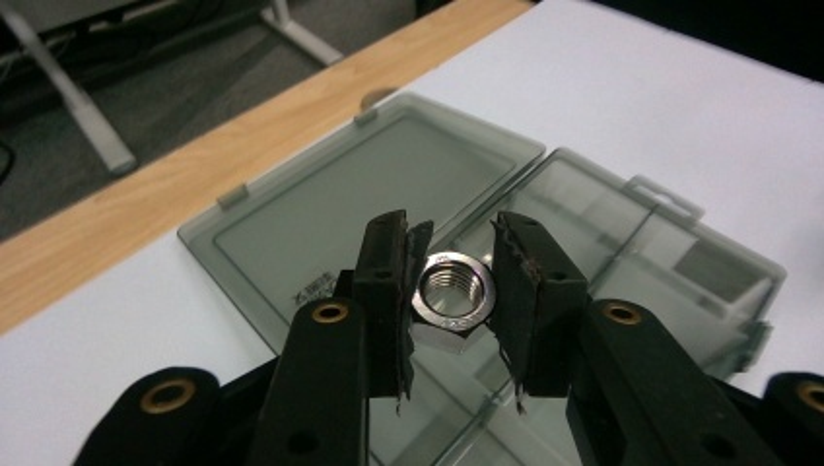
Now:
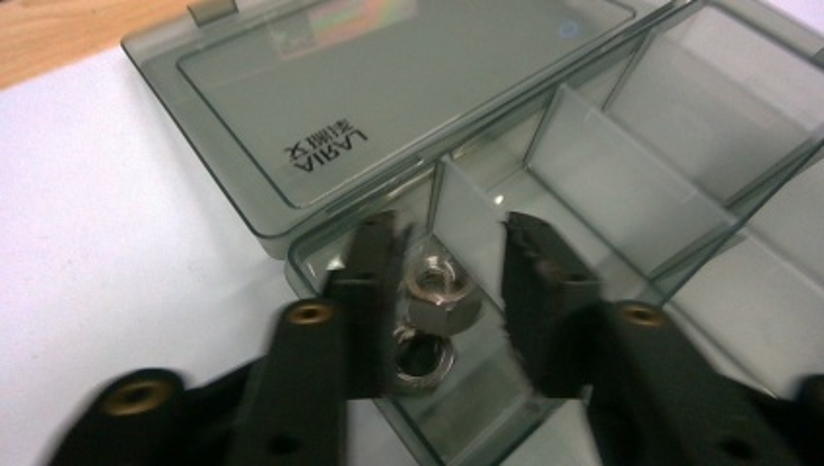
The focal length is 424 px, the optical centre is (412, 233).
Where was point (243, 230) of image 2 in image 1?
[269, 353]
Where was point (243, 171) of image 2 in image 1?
[266, 315]
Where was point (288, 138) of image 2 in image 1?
[293, 289]
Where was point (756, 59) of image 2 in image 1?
[590, 191]
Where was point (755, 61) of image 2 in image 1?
[590, 192]
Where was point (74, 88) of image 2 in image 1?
[146, 267]
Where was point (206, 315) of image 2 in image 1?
hidden
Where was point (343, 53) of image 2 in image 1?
[322, 216]
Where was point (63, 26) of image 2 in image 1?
[125, 213]
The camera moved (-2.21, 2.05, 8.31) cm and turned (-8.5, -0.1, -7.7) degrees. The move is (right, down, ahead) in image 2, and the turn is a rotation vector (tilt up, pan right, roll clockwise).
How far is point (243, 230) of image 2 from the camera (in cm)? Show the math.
Same point in image 1: (269, 353)
Lens distortion: small
With the camera's turn undone = (269, 353) rotated by (8.5, 0.1, 7.7) degrees = (263, 268)
Parallax in y = 268 - 230 = 38 px
Pixels from centre = 268 - 233 = 35 px
Depth = (focal length * move down - pixels from centre * move ahead) / parallax = (424 * 2.05 - 35 * 8.31) / 38 = (869.2 - 290.85) / 38 = 578.35 / 38 = 15.2 cm
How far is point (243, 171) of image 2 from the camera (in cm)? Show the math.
Same point in image 1: (266, 315)
Lens distortion: small
With the camera's turn undone = (266, 315) rotated by (8.5, 0.1, 7.7) degrees = (264, 231)
Parallax in y = 231 - 171 = 60 px
Pixels from centre = 231 - 233 = -2 px
Depth = (focal length * move down - pixels from centre * move ahead) / parallax = (424 * 2.05 - (-2) * 8.31) / 60 = (869.2 - (-16.62)) / 60 = 885.82 / 60 = 14.8 cm
